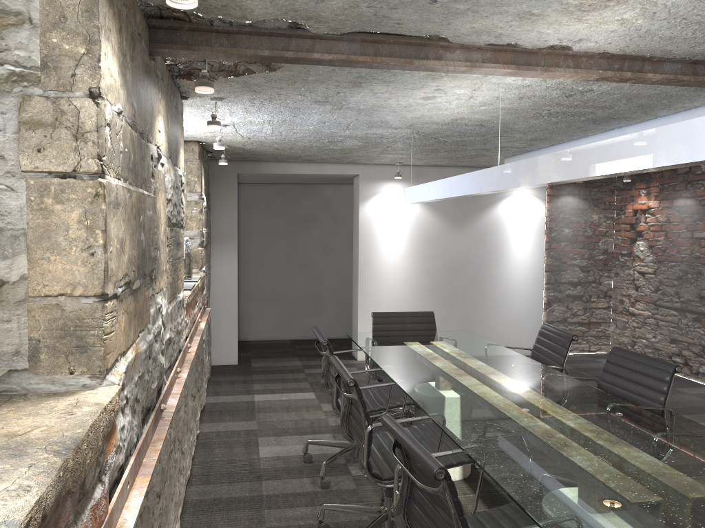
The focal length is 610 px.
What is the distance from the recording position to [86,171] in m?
1.35

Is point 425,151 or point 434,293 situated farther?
point 434,293

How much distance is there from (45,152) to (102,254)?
0.81 ft

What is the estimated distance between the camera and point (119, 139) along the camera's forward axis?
1.56 metres

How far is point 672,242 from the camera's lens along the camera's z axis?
16.2ft

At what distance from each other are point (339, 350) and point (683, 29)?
18.4ft

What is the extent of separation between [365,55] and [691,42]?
3.98 ft

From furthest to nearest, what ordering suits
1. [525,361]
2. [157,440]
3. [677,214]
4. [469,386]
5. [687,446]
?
[677,214] → [525,361] → [469,386] → [687,446] → [157,440]

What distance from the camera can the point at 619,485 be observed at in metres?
1.77

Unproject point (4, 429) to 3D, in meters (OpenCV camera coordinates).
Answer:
(-0.64, 0.31, 1.13)

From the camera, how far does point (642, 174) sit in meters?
5.31

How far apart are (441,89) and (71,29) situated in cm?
205

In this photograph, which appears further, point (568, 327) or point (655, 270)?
point (568, 327)

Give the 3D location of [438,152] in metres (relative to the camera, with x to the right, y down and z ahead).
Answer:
(0.79, -1.02, 5.56)

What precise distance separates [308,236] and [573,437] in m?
5.95

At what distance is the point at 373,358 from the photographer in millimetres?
3481

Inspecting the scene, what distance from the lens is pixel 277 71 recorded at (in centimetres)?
273

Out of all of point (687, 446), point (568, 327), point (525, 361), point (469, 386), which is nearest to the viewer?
point (687, 446)

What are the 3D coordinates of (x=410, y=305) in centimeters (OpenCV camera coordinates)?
(65, 46, 677)

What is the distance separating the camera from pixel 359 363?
21.6 feet

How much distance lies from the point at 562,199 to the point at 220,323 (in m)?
3.90

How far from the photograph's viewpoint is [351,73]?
2.77 metres

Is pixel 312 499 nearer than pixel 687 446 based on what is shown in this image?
No
